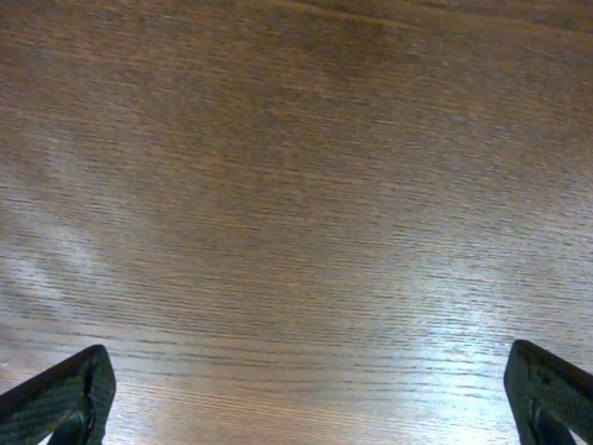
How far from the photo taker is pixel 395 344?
0.184 meters

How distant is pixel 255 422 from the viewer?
0.702 ft

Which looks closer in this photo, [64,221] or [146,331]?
[64,221]

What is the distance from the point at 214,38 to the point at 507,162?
11.1 centimetres

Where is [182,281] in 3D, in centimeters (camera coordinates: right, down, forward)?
(-4.9, 2.5, 17.6)

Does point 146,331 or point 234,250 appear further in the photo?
point 146,331

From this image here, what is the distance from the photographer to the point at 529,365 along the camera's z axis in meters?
0.083

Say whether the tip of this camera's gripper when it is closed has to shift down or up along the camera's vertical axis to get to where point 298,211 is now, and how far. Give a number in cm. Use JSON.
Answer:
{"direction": "up", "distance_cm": 3.8}

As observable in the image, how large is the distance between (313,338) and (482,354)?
8.0 cm

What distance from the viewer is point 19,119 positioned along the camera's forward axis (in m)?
0.149

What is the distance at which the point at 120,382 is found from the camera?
8.14 inches

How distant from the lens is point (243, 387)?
203mm

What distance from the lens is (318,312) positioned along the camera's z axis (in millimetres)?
178

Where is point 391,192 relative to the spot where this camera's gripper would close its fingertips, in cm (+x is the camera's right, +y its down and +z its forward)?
(3.3, -4.5, 5.6)

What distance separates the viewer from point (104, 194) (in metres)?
0.160

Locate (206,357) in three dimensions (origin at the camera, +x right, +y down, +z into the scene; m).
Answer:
(-0.043, 0.065, 0.195)

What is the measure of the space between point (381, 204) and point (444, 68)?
52 millimetres

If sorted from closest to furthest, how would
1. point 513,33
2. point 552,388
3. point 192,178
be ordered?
point 552,388
point 513,33
point 192,178

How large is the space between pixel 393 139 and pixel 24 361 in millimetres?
208

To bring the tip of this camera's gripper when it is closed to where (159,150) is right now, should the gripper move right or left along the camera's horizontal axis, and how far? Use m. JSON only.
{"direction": "left", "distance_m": 0.053}

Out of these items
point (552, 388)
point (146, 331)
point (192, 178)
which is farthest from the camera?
point (146, 331)

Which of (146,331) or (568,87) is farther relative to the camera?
(146,331)

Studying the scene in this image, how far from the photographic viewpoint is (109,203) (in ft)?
0.530

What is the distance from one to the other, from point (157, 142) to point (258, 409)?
0.473 feet

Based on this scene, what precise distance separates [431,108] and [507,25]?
33 mm

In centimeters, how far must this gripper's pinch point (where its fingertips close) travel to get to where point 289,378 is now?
11.2

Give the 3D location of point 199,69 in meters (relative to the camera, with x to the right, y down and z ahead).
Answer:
(-0.033, -0.052, 0.137)
